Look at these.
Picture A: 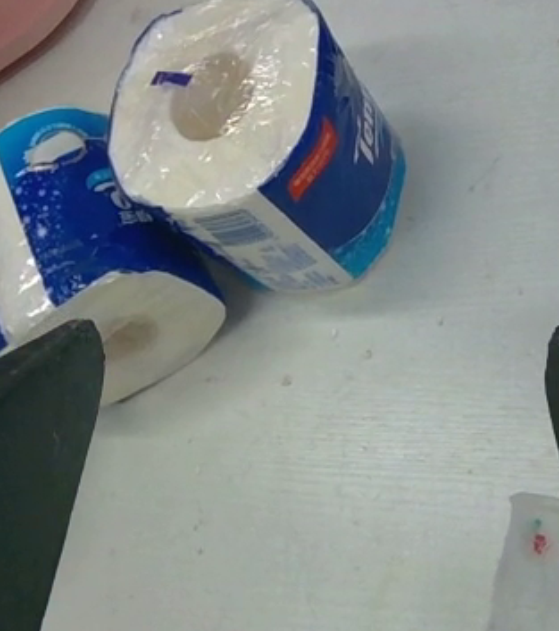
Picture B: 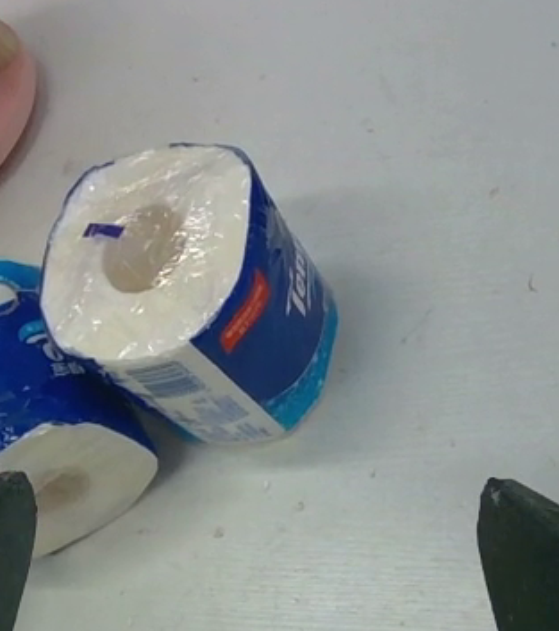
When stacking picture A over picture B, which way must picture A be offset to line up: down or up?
down
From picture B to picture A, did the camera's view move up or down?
down
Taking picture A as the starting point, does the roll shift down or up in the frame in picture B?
down
